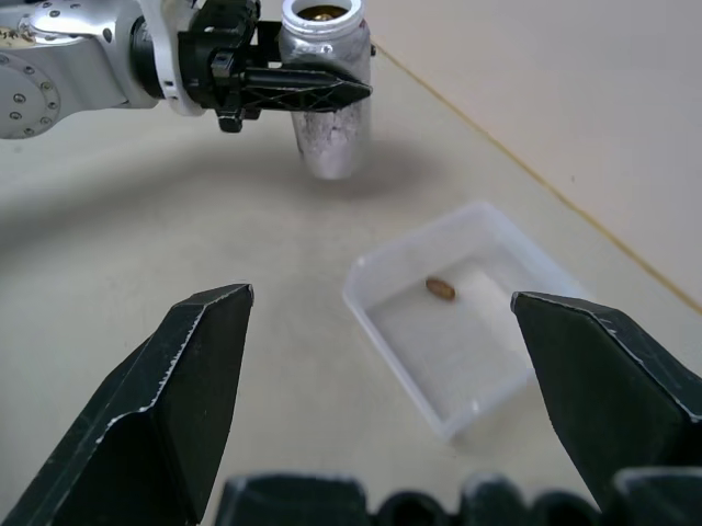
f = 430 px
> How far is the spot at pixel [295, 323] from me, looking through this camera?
That's 25.4 centimetres.
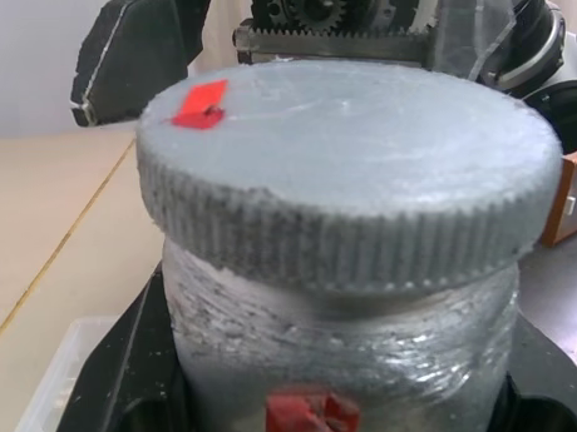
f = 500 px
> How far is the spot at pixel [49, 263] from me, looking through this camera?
That's 42.8 centimetres.
